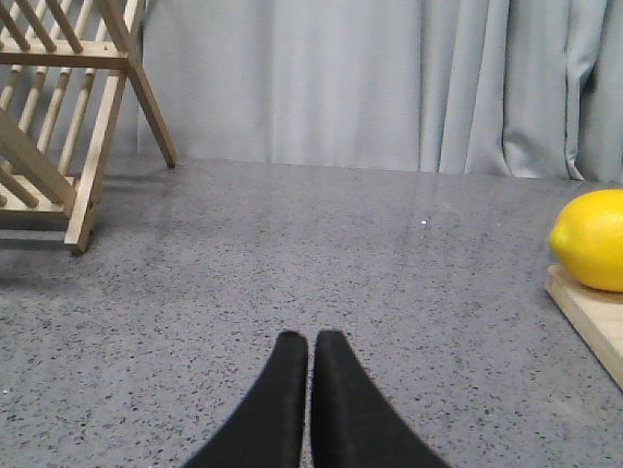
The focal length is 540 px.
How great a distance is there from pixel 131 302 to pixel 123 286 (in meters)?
0.025

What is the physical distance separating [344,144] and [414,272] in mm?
326

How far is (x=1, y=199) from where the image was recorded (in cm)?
40.4

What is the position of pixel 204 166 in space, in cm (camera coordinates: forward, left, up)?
(67.4, 13.5, 8.5)

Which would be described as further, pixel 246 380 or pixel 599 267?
pixel 599 267

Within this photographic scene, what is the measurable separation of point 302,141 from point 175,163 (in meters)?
0.166

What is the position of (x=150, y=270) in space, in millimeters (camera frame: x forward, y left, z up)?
(395, 118, -26)

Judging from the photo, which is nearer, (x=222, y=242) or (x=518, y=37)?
(x=222, y=242)

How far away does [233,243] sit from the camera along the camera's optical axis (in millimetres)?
446

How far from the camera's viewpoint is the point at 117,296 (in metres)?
0.357

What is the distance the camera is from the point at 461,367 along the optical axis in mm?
297

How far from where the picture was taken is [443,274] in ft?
1.337

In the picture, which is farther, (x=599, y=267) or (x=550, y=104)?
(x=550, y=104)

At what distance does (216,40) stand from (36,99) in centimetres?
24.3

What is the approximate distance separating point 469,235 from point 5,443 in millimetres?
385

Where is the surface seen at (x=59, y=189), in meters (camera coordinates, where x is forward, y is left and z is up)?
(0.394, 0.184, 0.033)

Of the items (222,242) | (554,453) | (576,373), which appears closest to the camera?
(554,453)

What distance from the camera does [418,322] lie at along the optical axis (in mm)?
340

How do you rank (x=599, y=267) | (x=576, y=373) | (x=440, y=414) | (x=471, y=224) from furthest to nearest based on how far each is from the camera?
(x=471, y=224), (x=599, y=267), (x=576, y=373), (x=440, y=414)

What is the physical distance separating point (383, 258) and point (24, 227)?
304mm

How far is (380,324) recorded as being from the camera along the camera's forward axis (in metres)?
0.336

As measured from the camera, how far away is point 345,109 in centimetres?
68.4

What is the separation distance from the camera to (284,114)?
70.1cm
